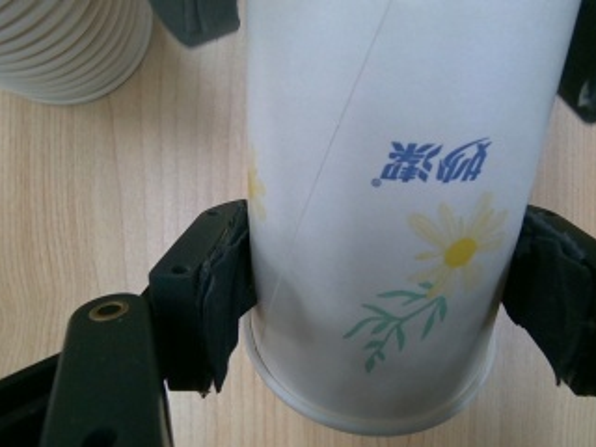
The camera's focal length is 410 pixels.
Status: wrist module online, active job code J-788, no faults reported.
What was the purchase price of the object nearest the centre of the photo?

The photo cannot show this.

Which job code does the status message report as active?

J-788

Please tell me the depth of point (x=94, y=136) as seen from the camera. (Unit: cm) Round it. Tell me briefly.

18 centimetres.

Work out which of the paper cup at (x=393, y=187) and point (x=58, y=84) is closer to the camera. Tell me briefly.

That would be the paper cup at (x=393, y=187).

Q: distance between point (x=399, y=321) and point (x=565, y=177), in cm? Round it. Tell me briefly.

About 15 centimetres, straight-line.

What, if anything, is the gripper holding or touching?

The gripper is holding a white paper cup decorated with a yellow flower and green leaves.

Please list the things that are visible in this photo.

A white paper cup with a floral print, a white ridged object resembling stacked cups, dark gripper fingers and a light wood-grain surface are visible.

